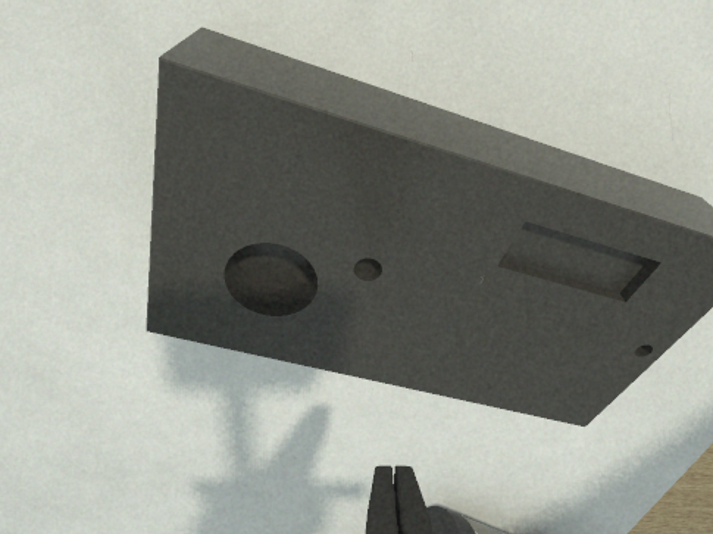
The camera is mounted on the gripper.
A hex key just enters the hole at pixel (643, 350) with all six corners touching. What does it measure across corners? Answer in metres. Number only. 0.006
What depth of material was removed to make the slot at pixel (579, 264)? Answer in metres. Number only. 0.005
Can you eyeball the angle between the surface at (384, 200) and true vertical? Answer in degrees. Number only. 90
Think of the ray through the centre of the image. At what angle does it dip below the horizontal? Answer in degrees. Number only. 53
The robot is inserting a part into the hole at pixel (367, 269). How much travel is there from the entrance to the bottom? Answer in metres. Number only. 0.006
